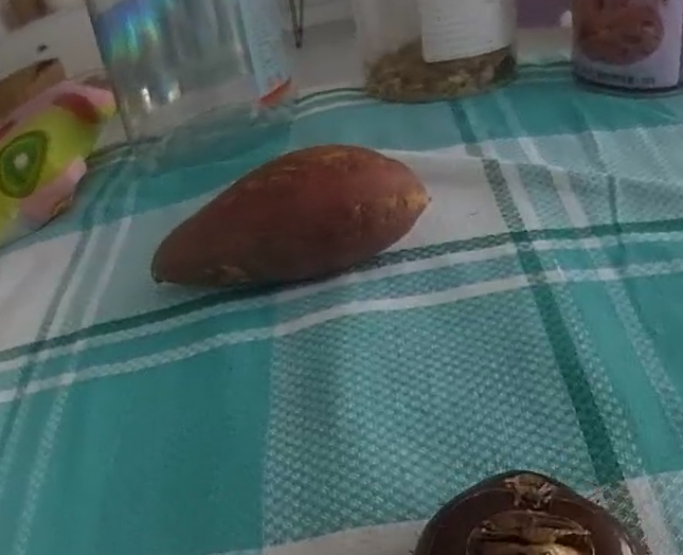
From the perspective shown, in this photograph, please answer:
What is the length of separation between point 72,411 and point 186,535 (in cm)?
7.1

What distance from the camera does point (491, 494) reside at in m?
0.11

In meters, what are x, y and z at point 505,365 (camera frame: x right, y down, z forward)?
(0.042, 0.022, 0.163)

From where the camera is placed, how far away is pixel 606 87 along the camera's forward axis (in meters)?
0.30

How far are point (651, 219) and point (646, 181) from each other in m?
0.03

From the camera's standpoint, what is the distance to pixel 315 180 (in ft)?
0.64

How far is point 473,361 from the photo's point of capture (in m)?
0.17

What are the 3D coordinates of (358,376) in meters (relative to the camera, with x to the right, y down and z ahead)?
(0.004, 0.026, 0.172)

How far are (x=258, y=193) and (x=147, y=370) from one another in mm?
63

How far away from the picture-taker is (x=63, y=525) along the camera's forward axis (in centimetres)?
15.8

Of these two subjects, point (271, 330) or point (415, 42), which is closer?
point (271, 330)

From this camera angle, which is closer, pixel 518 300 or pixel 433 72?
pixel 518 300

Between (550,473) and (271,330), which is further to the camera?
(271,330)

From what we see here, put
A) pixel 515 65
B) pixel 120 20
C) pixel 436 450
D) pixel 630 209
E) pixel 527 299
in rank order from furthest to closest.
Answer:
pixel 515 65, pixel 120 20, pixel 630 209, pixel 527 299, pixel 436 450

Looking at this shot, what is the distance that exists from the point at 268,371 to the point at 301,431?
0.087ft

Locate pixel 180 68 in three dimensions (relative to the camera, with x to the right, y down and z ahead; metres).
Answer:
(-0.082, -0.103, 0.304)

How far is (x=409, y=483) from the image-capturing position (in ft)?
0.46

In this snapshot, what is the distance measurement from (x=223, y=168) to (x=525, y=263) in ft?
0.53

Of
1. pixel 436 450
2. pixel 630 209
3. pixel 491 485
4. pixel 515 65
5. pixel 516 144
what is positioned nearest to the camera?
pixel 491 485

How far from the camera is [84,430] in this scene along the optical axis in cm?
18.6

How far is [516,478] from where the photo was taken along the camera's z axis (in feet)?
0.38

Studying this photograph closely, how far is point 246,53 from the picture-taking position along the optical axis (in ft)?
0.99
